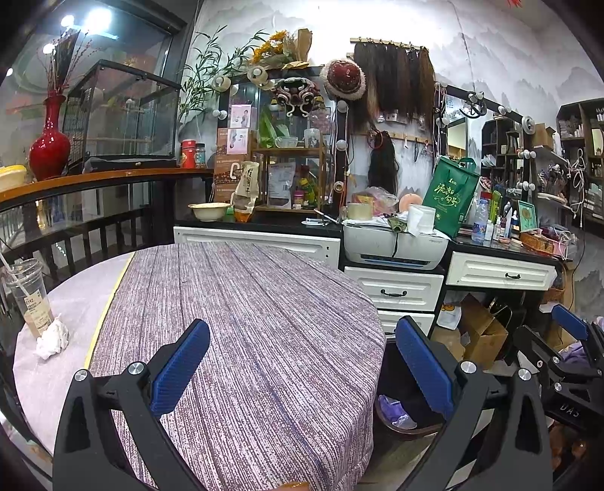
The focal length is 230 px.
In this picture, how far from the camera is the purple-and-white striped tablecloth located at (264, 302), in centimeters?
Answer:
It's about 41.3 centimeters away.
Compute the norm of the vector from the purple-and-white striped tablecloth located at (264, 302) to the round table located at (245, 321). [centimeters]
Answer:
That's roughly 6.9 centimeters.
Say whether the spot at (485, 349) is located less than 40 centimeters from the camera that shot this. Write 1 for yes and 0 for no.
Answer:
0
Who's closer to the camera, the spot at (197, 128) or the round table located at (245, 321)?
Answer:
The round table located at (245, 321) is closer.
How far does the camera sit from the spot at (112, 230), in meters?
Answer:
Somewhere near 1.131 meters.
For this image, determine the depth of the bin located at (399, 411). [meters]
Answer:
The camera is 0.497 meters from the bin located at (399, 411).
